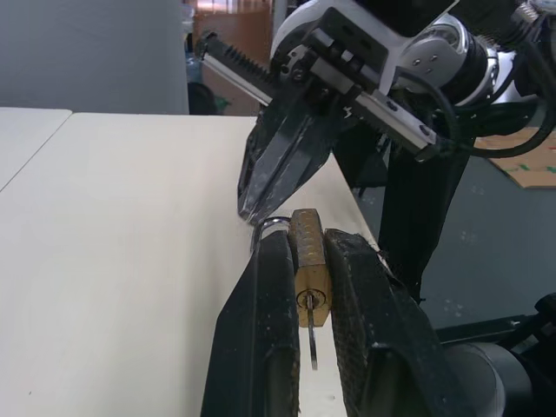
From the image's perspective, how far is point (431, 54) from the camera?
237 millimetres

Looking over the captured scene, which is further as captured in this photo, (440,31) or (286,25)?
(440,31)

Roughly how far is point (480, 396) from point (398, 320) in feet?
1.134

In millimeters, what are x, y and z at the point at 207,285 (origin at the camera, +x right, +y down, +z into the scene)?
(-58, 62, 283)

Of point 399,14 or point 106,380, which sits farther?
point 106,380

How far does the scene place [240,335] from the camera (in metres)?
0.061

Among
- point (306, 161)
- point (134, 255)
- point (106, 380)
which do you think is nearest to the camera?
point (306, 161)

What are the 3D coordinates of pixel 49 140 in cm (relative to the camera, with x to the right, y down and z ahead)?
(-32.3, -10.0, 47.9)

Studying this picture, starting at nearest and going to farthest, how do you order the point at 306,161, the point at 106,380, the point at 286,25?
the point at 306,161 < the point at 286,25 < the point at 106,380

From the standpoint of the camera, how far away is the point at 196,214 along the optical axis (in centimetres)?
36.1

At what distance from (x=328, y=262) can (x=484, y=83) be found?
9.96 inches

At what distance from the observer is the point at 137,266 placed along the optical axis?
0.297 metres

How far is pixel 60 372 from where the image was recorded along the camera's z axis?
22.0 cm

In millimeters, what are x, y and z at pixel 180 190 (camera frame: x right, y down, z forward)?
(-112, -23, 394)

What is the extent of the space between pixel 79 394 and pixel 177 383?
0.059 metres

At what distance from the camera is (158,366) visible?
0.743 feet

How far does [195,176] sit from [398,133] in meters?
0.310

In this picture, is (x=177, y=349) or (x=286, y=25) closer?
(x=286, y=25)

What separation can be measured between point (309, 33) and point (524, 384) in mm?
354

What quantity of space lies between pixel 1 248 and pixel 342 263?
13.81 inches

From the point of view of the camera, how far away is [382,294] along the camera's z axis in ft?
0.219

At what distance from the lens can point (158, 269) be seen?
0.294 m

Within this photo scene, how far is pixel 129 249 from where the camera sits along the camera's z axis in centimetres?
31.2
